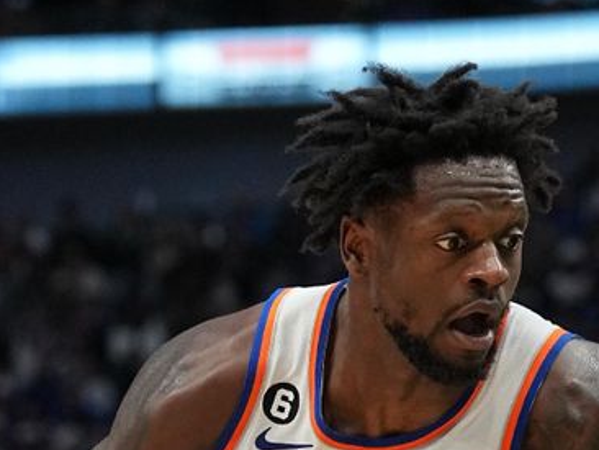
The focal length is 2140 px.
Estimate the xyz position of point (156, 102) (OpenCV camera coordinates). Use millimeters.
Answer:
(-1646, -1409, 24665)

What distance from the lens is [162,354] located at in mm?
5005

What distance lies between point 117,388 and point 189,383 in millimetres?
15497

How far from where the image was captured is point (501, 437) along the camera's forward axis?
4635mm

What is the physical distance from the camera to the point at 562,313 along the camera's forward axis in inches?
773

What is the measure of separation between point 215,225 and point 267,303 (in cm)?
1805

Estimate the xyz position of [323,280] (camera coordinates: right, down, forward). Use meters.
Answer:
(0.23, 0.53, 20.52)

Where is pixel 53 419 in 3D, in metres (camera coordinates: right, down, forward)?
(-2.30, 1.82, 19.87)

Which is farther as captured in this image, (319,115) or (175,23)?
(175,23)

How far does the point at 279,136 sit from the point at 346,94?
798 inches

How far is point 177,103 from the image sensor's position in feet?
81.0

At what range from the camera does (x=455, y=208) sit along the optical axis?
14.9ft

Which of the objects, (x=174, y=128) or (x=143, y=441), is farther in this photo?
(x=174, y=128)

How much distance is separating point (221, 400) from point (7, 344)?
17161 millimetres

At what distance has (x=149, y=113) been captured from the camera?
979 inches

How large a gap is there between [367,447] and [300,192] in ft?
2.03

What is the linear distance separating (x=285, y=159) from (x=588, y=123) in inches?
142

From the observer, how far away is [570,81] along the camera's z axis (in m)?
23.5

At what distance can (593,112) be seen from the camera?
24.4m

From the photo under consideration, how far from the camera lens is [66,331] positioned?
21.5m
